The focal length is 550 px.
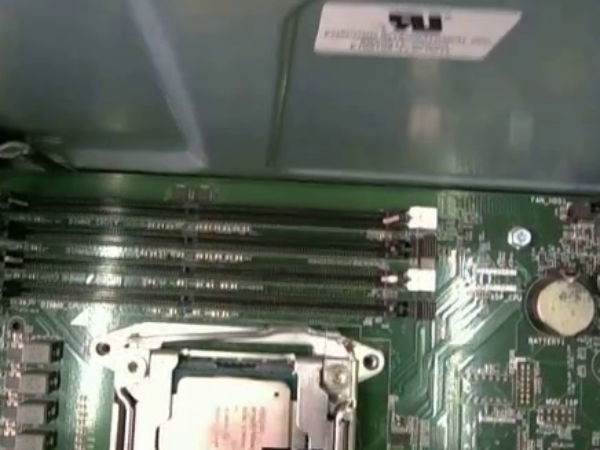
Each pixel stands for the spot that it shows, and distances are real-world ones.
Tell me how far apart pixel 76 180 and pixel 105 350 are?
0.062m

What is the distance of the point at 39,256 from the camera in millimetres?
185

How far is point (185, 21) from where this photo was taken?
89 mm

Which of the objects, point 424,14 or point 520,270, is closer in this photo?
point 424,14

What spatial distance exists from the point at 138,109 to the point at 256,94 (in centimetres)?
3.6

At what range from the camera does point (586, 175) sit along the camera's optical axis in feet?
0.613

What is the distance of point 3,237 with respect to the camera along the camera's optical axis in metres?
0.177

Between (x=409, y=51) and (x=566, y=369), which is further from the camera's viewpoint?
(x=566, y=369)

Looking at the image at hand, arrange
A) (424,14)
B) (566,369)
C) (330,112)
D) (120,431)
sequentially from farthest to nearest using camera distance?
(566,369) → (120,431) → (330,112) → (424,14)

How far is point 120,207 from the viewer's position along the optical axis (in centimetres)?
19.1

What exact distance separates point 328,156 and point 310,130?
0.087 ft

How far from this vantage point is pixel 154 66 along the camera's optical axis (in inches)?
4.28

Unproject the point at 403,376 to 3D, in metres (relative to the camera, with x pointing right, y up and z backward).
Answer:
(0.036, -0.053, -0.193)

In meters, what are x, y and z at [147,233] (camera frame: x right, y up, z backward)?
(-0.054, -0.003, -0.190)

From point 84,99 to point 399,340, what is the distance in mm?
130

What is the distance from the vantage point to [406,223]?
187 millimetres

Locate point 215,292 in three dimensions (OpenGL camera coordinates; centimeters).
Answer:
(-3.0, -2.4, -18.9)

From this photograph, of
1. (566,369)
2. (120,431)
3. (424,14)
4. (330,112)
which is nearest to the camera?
(424,14)

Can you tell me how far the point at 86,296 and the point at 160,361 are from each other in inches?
1.41

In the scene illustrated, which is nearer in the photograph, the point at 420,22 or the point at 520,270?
the point at 420,22

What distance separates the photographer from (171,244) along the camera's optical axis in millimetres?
190

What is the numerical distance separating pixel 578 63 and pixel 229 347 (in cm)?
13.4

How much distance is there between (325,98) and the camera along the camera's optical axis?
0.122 meters
